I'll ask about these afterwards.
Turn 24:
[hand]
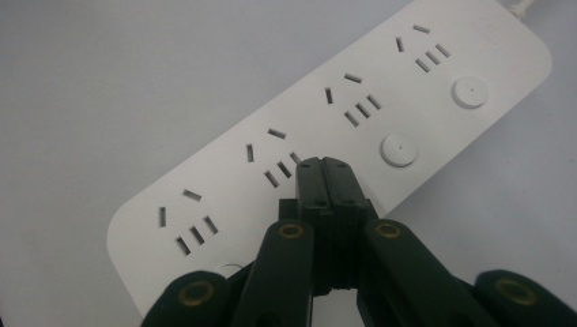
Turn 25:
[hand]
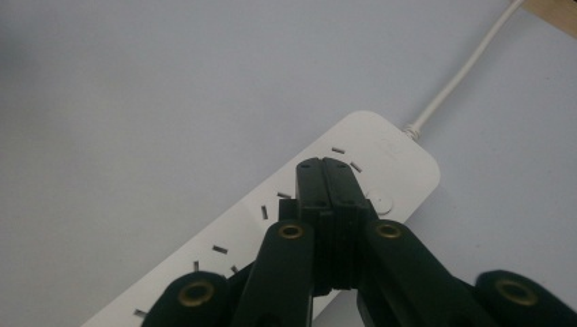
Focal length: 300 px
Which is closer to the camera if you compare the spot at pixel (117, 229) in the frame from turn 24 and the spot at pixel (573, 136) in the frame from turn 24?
The spot at pixel (117, 229) in the frame from turn 24
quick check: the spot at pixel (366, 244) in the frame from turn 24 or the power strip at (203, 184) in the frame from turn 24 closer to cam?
The spot at pixel (366, 244) in the frame from turn 24
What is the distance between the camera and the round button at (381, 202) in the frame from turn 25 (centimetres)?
15.5 cm
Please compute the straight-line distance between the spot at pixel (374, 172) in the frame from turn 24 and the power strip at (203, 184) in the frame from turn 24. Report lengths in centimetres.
6.9 cm
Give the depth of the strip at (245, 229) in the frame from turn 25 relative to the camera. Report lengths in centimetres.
14.8 cm
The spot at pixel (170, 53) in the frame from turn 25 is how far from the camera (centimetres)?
24.7 cm
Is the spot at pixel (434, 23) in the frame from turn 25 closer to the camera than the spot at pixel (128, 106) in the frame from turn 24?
No
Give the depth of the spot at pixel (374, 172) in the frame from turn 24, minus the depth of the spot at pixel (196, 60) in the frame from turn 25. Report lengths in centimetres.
-12.6 cm
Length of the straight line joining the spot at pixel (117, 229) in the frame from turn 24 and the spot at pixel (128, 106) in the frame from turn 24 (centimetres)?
7.7 cm
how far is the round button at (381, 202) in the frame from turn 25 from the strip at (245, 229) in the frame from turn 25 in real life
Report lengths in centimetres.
7.2 cm
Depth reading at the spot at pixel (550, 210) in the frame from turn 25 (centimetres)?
19.0 cm
